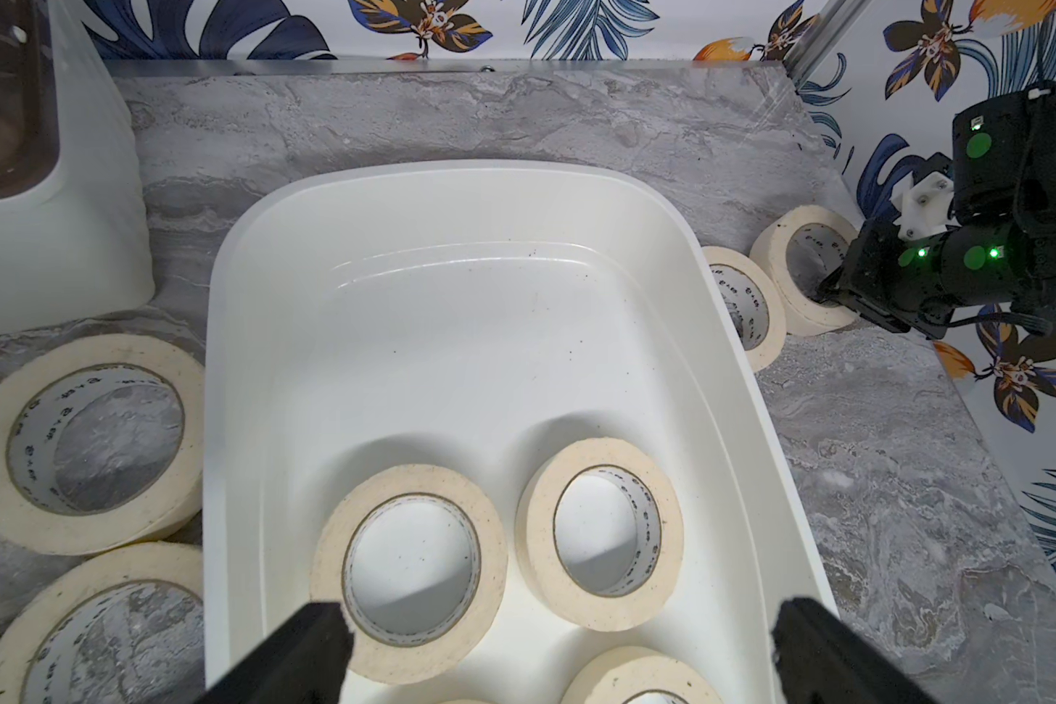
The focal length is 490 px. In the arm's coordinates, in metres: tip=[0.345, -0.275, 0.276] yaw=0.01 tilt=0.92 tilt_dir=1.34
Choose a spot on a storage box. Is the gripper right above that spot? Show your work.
Storage box: at (479, 307)
Going straight down, the gripper lands at: (446, 598)
Gap right in the picture ≈ 0.008 m
Gap up in the picture ≈ 0.203 m
Picture right, in the arm's axes = (cos(yaw), sin(yaw)) = (cos(0.01), sin(0.01)) = (1.000, 0.010)
Picture up, in the arm's axes = (-sin(yaw), cos(yaw)) = (-0.010, 1.000)
Move = gap right × picture right + gap up × picture up = 0.008 × (1.000, 0.010) + 0.203 × (-0.010, 1.000) = (0.006, 0.203) m
New position = tip + move = (0.345, -0.275) + (0.006, 0.203) = (0.351, -0.072) m
Distance to move = √(0.006² + 0.203²) = 0.203 m
Lined up (within 0.02 m)? 0.203 ≥ 0.02, so no
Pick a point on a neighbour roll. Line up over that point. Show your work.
Neighbour roll: at (773, 325)
Going straight down, the gripper lands at: (446, 598)
Gap right in the picture ≈ 0.265 m
Gap up in the picture ≈ 0.206 m
Picture right, in the arm's axes = (cos(yaw), sin(yaw)) = (cos(0.01), sin(0.01)) = (1.000, 0.010)
Picture up, in the arm's axes = (-sin(yaw), cos(yaw)) = (-0.010, 1.000)
Move = gap right × picture right + gap up × picture up = 0.265 × (1.000, 0.010) + 0.206 × (-0.010, 1.000) = (0.263, 0.209) m
New position = tip + move = (0.345, -0.275) + (0.263, 0.209) = (0.608, -0.066) m
Distance to move = √(0.263² + 0.209²) = 0.336 m
Lined up to begin with (within 0.02 m)? 0.336 ≥ 0.02, so no
